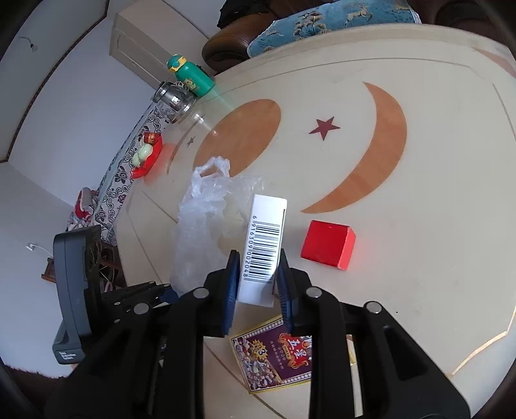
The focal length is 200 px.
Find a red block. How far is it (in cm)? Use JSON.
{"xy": [327, 245], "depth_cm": 12.7}
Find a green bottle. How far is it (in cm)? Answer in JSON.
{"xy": [190, 75], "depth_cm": 55.9}
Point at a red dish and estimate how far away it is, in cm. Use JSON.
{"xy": [147, 154], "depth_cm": 59.0}
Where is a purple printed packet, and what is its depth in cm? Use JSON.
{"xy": [274, 355], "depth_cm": 11.8}
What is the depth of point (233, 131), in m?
0.34
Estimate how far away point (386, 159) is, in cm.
15.1
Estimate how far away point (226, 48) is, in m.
0.96
